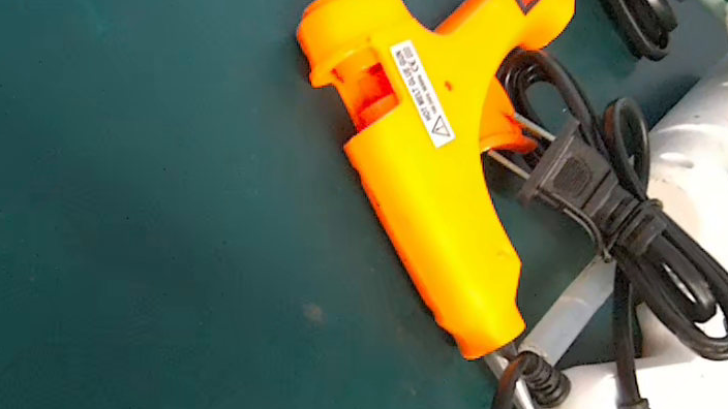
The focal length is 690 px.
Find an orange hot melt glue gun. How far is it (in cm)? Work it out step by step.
Location: (414, 81)
Edges: (437, 27), (489, 351)
Apparent size = sqrt((489 - 437)^2 + (351 - 27)^2) = 328 px
Actual size ≈ 8.2 cm
Depth = focal length * actual size / apparent size = 690 * 8.2 / 328 = 17.2 cm
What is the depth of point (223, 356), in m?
0.16
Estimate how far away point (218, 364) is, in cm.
16.0
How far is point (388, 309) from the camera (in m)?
0.19
